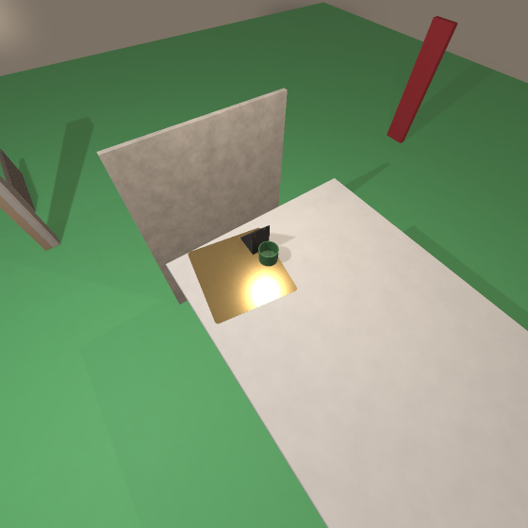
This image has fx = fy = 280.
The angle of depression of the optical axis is 56°.
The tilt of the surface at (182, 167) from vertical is 0°.
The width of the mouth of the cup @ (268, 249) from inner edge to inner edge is 5.7 cm.
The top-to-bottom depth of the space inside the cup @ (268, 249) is 4.5 cm.
